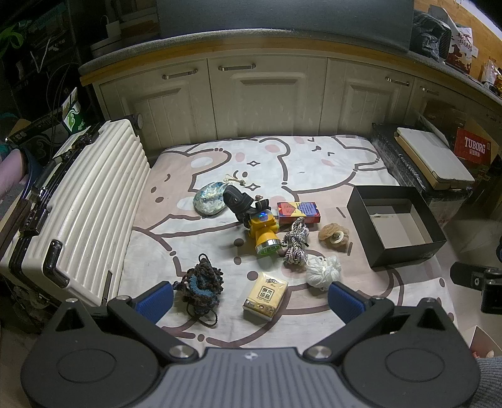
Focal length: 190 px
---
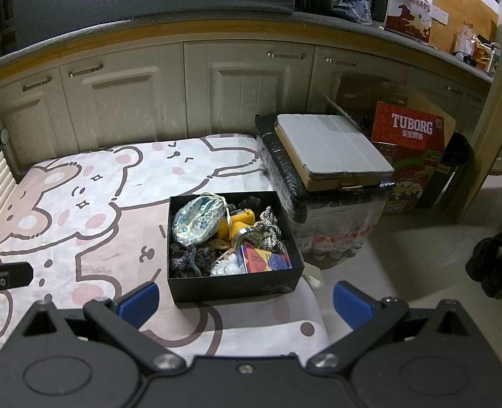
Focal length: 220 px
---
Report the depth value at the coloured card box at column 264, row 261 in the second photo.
368 millimetres
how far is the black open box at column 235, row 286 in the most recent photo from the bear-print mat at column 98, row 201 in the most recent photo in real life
411 millimetres
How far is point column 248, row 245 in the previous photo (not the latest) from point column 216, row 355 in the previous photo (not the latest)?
387 millimetres
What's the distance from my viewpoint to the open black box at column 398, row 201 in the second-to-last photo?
474 millimetres
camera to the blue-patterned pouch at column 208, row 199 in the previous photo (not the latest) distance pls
500 millimetres
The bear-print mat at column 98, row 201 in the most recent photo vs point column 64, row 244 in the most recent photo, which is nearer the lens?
Point column 64, row 244 in the most recent photo
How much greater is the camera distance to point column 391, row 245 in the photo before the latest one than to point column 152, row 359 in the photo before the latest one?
372 millimetres
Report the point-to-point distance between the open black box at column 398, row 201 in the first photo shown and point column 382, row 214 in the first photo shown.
97 millimetres
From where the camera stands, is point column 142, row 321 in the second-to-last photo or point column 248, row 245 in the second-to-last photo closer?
Point column 142, row 321 in the second-to-last photo
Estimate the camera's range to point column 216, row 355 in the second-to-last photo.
51 millimetres
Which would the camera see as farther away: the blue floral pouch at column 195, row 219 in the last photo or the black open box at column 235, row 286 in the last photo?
The blue floral pouch
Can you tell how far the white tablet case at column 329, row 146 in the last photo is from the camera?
499 millimetres
